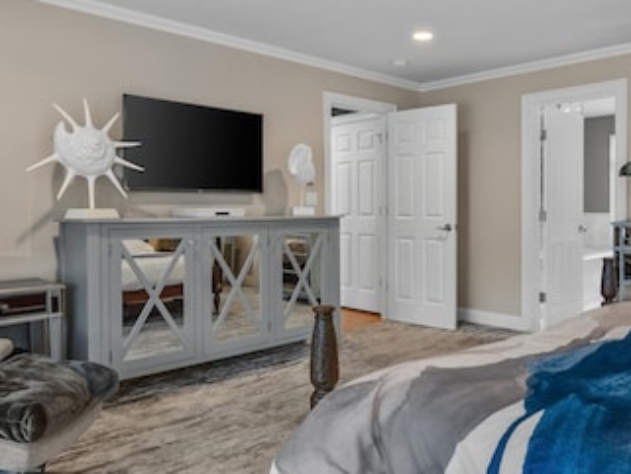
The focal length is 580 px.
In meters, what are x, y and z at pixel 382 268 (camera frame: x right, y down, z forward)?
(0.66, 0.29, 5.50)

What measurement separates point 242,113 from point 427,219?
1916mm

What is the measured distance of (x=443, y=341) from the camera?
4.65 metres

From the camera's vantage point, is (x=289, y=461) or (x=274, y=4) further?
(x=274, y=4)

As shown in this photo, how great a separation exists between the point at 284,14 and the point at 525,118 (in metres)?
2.34

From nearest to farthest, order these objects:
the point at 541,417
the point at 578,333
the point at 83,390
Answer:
the point at 541,417, the point at 578,333, the point at 83,390

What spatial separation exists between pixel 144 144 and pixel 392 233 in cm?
252

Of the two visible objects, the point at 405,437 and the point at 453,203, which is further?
the point at 453,203

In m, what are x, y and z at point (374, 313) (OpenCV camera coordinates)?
(0.60, 0.74, 5.64)

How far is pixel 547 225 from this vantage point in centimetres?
484

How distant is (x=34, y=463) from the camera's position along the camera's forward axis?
2.01 metres

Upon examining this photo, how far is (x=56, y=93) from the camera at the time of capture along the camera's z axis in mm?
3543

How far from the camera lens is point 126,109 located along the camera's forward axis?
3.75 meters

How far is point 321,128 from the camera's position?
4827mm

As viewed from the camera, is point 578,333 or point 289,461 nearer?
point 289,461

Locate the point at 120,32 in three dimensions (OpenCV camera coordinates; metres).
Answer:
(-1.24, -1.32, 3.76)

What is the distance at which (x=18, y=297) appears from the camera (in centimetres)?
317

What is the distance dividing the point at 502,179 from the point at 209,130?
2.60 metres

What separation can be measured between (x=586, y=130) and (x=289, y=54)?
418cm

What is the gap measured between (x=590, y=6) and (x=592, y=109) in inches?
133

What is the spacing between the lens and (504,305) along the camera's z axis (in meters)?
5.08

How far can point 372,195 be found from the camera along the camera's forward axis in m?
5.57

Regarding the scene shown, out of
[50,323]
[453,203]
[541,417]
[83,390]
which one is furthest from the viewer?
[453,203]
